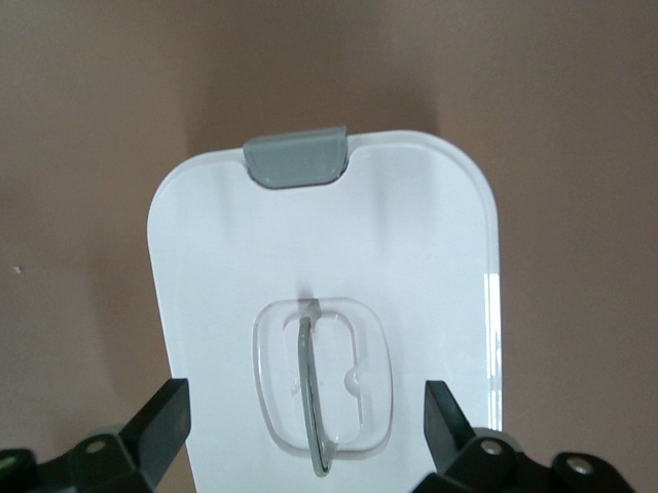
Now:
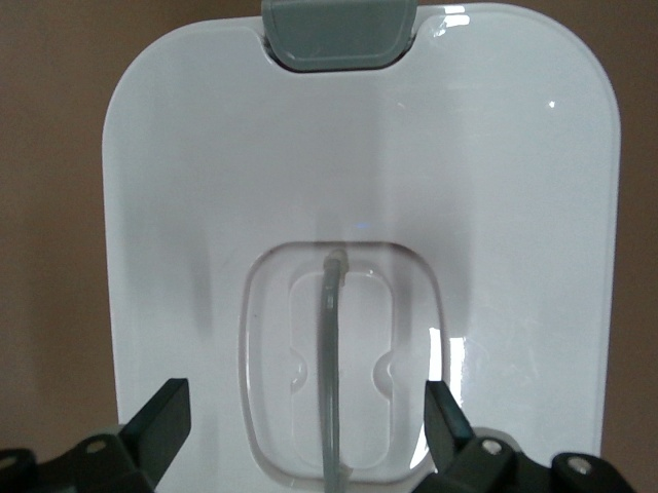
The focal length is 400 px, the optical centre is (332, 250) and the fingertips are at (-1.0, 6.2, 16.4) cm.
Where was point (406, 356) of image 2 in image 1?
[366, 370]
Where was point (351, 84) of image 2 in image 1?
[309, 195]
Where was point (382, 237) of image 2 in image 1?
[341, 294]
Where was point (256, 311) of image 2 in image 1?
[263, 345]
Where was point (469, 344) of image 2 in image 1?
[405, 361]
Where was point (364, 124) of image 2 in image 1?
[321, 221]
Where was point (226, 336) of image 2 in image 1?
[245, 360]
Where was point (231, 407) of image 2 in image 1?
[253, 405]
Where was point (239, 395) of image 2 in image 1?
[257, 398]
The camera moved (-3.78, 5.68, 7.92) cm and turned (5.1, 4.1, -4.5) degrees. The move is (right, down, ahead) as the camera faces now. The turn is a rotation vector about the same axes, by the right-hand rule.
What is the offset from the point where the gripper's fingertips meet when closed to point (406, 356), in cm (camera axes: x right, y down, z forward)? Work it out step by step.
Same point in image 1: (366, 370)
Lens distortion: small
Without the rotation = (366, 370) rotated by (-5.1, -4.1, 4.5) degrees = (327, 411)
Disparity in x = 327 − 406 = -79 px
Pixels from centre = 327 − 332 = -5 px
Depth = (focal length × move right − pixels from centre × move ahead) ÷ disparity = (400 × (-3.78) − (-5) × 7.92) ÷ (-79) = (-1512 − (-39.6)) ÷ (-79) = -1472.4 ÷ (-79) = 18.6 cm
Right of the camera = (x − centre x) × depth ÷ focal length = (406 − 332) × 18.6 ÷ 400 = 3.4 cm
Down from the camera = (y − centre y) × depth ÷ focal length = (356 − 250) × 18.6 ÷ 400 = 4.9 cm
Offset = (right, down, depth) − fingertips = (3.4, 4.9, 18.6) − (-1.0, 6.2, 16.4) = (4.4, -1.3, 2.2) cm
If I closed now, would that point be between the fingertips? no
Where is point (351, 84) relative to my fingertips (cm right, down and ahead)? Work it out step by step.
Same point in image 1: (309, 195)
Lens distortion: small
Without the rotation = (309, 195) rotated by (-5.1, -4.1, 4.5) degrees = (283, 228)
Disparity in y = 228 − 84 = 144 px
Pixels from centre = 228 − 250 = -22 px
Depth = (focal length × move down − pixels from centre × move ahead) ÷ disparity = (400 × 5.68 − (-22) × 7.92) ÷ 144 = (2272 − (-174.24)) ÷ 144 = 2446.24 ÷ 144 = 17.0 cm
Right of the camera = (x − centre x) × depth ÷ focal length = (351 − 332) × 17.0 ÷ 400 = 0.8 cm
Down from the camera = (y − centre y) × depth ÷ focal length = (84 − 250) × 17.0 ÷ 400 = -7.1 cm
Offset = (right, down, depth) − fingertips = (0.8, -7.1, 17.0) − (-1.0, 6.2, 16.4) = (1.8, -13.3, 0.6) cm
If I closed now, would that point be between the fingertips? no
